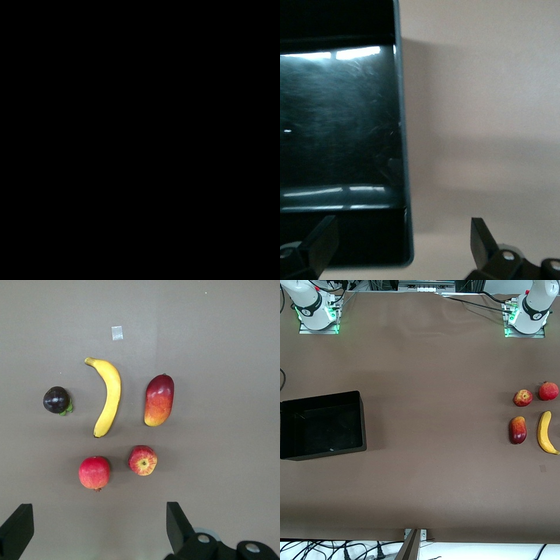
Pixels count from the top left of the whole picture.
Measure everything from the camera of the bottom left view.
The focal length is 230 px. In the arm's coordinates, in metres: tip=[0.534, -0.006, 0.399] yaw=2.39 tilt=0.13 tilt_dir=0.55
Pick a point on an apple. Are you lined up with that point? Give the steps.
Apple: at (143, 459)
Spot straight below the gripper: (116, 412)
Gap right in the image ≈ 0.060 m
Gap up in the image ≈ -0.104 m
Image right, in the arm's axes = (cos(yaw), sin(yaw)) = (cos(2.39), sin(2.39)) = (-0.731, 0.683)
Image up, in the arm's axes = (-sin(yaw), cos(yaw)) = (-0.683, -0.731)
Move = gap right × image right + gap up × image up = 0.060 × (-0.731, 0.683) + (-0.104) × (-0.683, -0.731) = (0.027, 0.117) m
Target = tip + move = (0.534, -0.006) + (0.027, 0.117) = (0.561, 0.111) m
Length of the move = √(0.027² + 0.117²) = 0.120 m
Lined up (within 0.02 m)? 0.120 ≥ 0.02, so no
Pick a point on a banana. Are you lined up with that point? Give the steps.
Banana: at (107, 396)
Spot straight below the gripper: (116, 412)
Gap right in the image ≈ -0.019 m
Gap up in the image ≈ 0.040 m
Image right, in the arm's axes = (cos(yaw), sin(yaw)) = (cos(2.39), sin(2.39)) = (-0.731, 0.683)
Image up, in the arm's axes = (-sin(yaw), cos(yaw)) = (-0.683, -0.731)
Move = gap right × image right + gap up × image up = -0.019 × (-0.731, 0.683) + 0.040 × (-0.683, -0.731) = (-0.013, -0.042) m
Target = tip + move = (0.534, -0.006) + (-0.013, -0.042) = (0.521, -0.048) m
Length of the move = √((-0.013)² + (-0.042)²) = 0.044 m
Lined up (within 0.02 m)? 0.044 ≥ 0.02, so no
